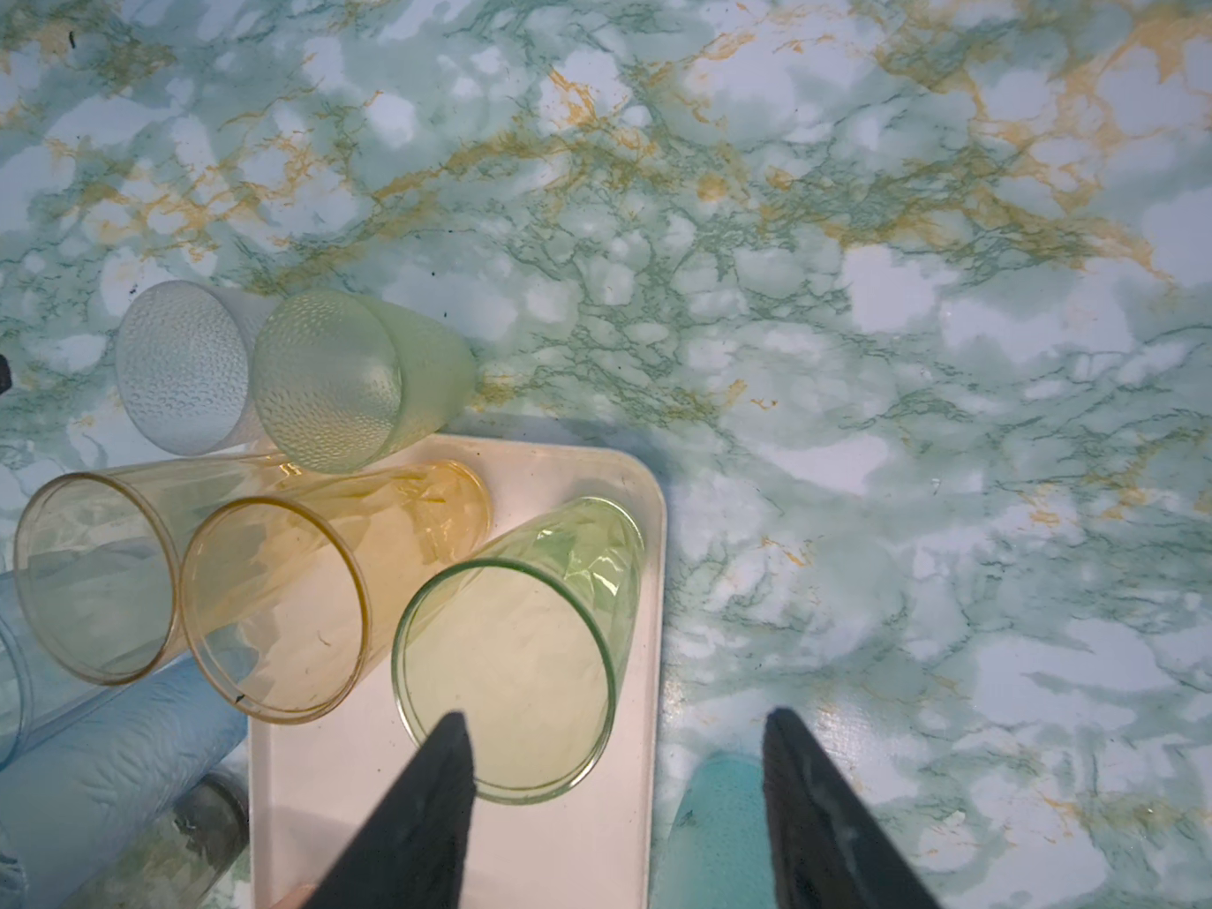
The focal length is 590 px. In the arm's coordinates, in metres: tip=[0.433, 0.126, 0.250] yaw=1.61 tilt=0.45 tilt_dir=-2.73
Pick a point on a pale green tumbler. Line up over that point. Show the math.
Pale green tumbler: pixel (358, 370)
Going straight down, the gripper lands at: (678, 484)
Gap right in the image ≈ -0.132 m
Gap up in the image ≈ 0.058 m
Image right, in the arm's axes = (cos(yaw), sin(yaw)) = (cos(1.61), sin(1.61)) = (-0.039, 0.999)
Image up, in the arm's axes = (-sin(yaw), cos(yaw)) = (-0.999, -0.039)
Move = gap right × image right + gap up × image up = -0.132 × (-0.039, 0.999) + 0.058 × (-0.999, -0.039) = (-0.053, -0.134) m
New position = tip + move = (0.433, 0.126) + (-0.053, -0.134) = (0.380, -0.008) m
Length of the move = √((-0.053)² + (-0.134)²) = 0.144 m
Lined up already (within 0.02 m)? 0.144 ≥ 0.02, so no
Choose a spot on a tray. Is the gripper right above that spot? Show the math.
Tray: pixel (559, 859)
Going straight down, the gripper lands at: (678, 484)
Gap right in the image ≈ -0.071 m
Gap up in the image ≈ -0.218 m
Image right, in the arm's axes = (cos(yaw), sin(yaw)) = (cos(1.61), sin(1.61)) = (-0.039, 0.999)
Image up, in the arm's axes = (-sin(yaw), cos(yaw)) = (-0.999, -0.039)
Move = gap right × image right + gap up × image up = -0.071 × (-0.039, 0.999) + (-0.218) × (-0.999, -0.039) = (0.221, -0.062) m
New position = tip + move = (0.433, 0.126) + (0.221, -0.062) = (0.654, 0.064) m
Length of the move = √(0.221² + (-0.062)²) = 0.230 m
Lined up (within 0.02 m)? 0.230 ≥ 0.02, so no
